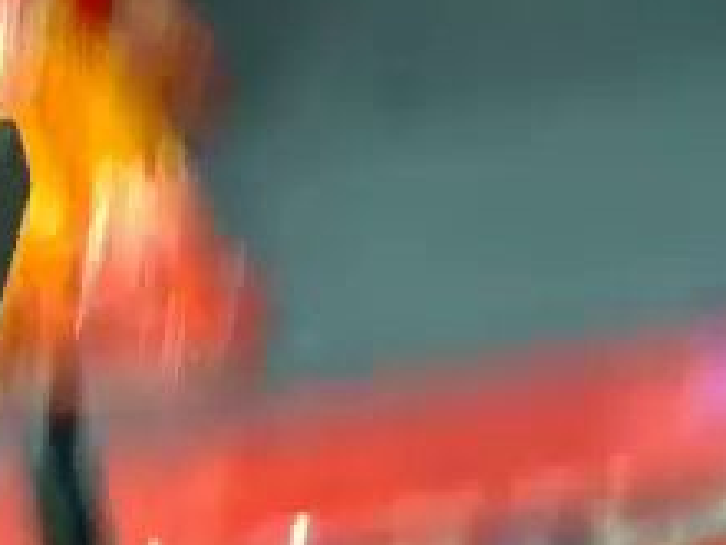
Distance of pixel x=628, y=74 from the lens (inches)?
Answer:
15.3 inches
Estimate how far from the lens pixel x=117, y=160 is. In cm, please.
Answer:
27.1 centimeters
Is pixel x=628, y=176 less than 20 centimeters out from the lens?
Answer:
no
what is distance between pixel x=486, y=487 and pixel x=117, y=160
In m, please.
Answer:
0.122 meters
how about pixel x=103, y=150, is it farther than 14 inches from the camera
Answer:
no
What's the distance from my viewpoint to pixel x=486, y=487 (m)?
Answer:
0.272 meters
